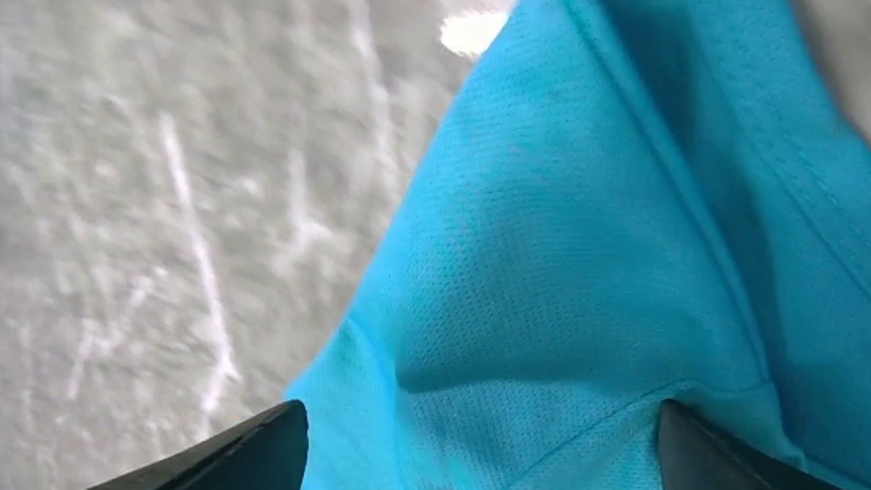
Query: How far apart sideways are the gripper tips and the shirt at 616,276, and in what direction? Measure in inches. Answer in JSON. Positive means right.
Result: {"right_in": 1}
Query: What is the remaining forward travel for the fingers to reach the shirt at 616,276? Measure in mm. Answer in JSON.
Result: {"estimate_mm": 14}
